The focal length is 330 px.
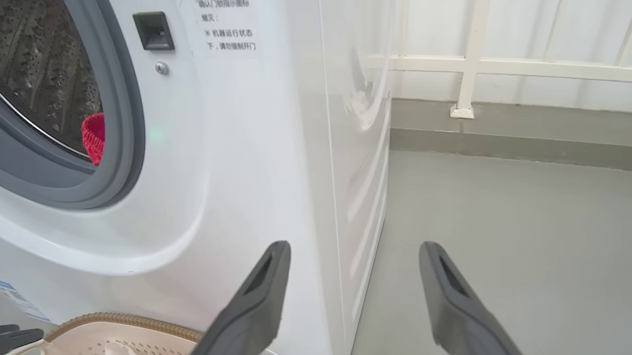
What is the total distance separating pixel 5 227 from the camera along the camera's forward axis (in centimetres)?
40.8

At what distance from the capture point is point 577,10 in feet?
2.651

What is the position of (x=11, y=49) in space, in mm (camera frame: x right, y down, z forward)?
(-405, -171, 455)

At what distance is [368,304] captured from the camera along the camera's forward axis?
0.547m

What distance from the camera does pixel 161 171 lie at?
0.904 ft

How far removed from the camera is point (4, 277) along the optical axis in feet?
1.621

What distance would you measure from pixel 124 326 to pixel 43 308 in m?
0.224

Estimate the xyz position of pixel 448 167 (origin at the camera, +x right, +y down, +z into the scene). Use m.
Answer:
(0.365, -0.026, 0.875)

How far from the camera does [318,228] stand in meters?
0.243

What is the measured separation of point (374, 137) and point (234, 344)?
1.286ft

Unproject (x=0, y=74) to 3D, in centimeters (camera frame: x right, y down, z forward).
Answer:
(-39.7, -13.1, 43.1)

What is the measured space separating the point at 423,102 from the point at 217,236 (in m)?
0.938

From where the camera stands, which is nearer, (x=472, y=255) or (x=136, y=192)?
(x=136, y=192)

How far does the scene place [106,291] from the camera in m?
0.404

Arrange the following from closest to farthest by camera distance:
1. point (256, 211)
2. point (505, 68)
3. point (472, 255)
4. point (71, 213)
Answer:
point (256, 211), point (71, 213), point (472, 255), point (505, 68)

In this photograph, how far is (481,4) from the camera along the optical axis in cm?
77.9

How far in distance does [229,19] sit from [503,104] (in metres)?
1.090

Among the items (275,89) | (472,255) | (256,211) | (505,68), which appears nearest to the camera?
(275,89)

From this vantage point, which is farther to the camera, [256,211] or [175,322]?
[175,322]

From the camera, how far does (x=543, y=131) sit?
868mm

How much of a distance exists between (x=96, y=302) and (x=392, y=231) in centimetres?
52.5

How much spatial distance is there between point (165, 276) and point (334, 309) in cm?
17.6

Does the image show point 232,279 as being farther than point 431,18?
No
